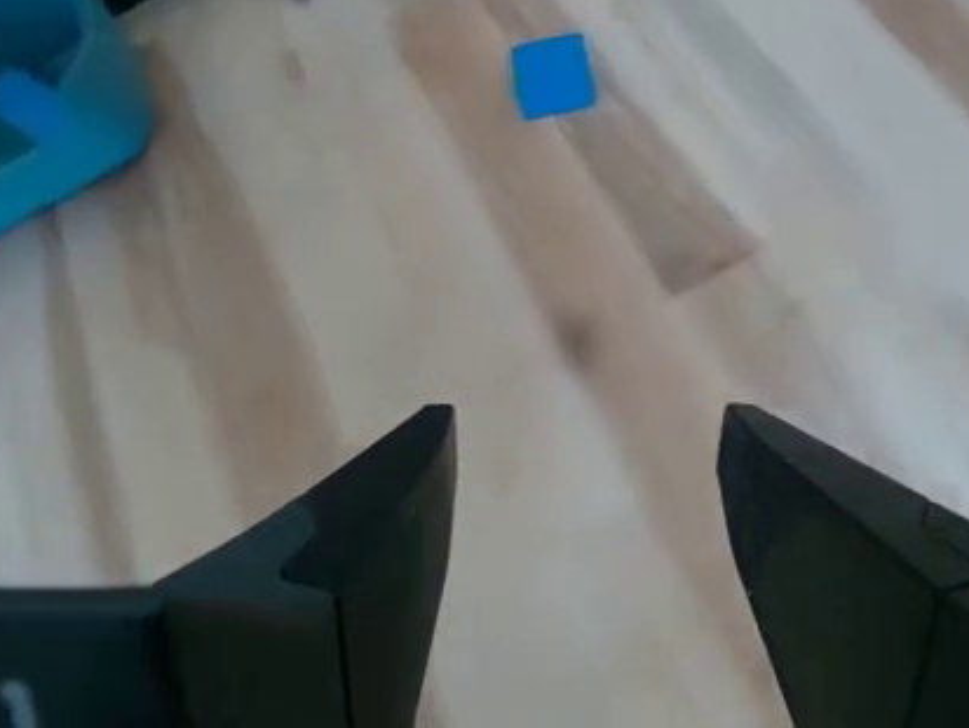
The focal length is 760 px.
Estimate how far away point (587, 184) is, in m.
0.304
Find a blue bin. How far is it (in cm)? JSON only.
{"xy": [10, 116], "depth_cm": 36.6}
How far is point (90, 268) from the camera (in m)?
0.339
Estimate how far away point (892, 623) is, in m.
0.066
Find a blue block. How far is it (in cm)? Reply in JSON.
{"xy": [552, 59], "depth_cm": 31.2}
